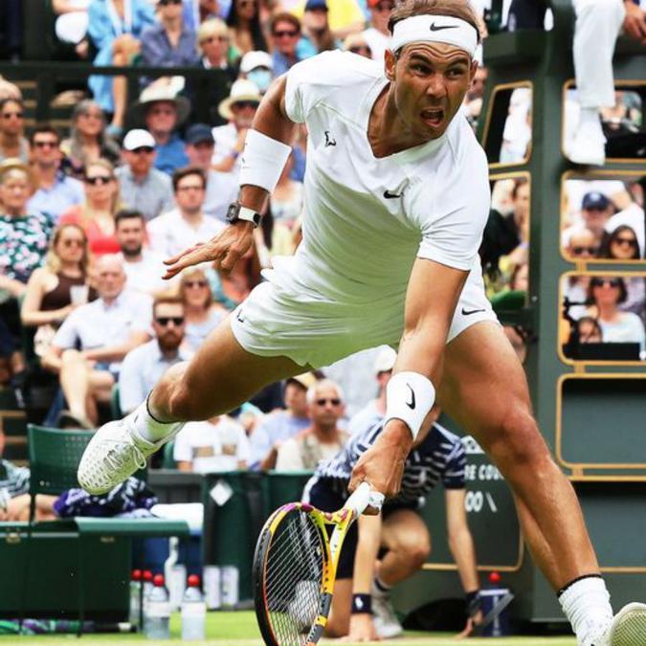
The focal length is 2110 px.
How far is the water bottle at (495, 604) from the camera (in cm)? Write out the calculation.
Endpoints: (496, 571), (496, 636)
Physical size: about 35.0 cm
Size in the image = 636 - 571 = 65 px
Depth = focal length * physical size / size in the image = 2110 * 35.0 / 65 = 1136.2 cm
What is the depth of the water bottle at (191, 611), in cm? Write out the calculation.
Endpoints: (193, 574), (193, 640)
Physical size: about 35.0 cm
Size in the image = 640 - 574 = 66 px
Depth = focal length * physical size / size in the image = 2110 * 35.0 / 66 = 1118.9 cm
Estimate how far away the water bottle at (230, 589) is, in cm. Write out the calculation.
Endpoints: (230, 565), (230, 609)
Physical size: about 28.3 cm
Size in the image = 609 - 565 = 44 px
Depth = focal length * physical size / size in the image = 2110 * 28.3 / 44 = 1357.1 cm
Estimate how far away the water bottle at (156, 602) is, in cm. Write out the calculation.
Endpoints: (156, 575), (156, 639)
Physical size: about 35.5 cm
Size in the image = 639 - 575 = 64 px
Depth = focal length * physical size / size in the image = 2110 * 35.5 / 64 = 1170.4 cm
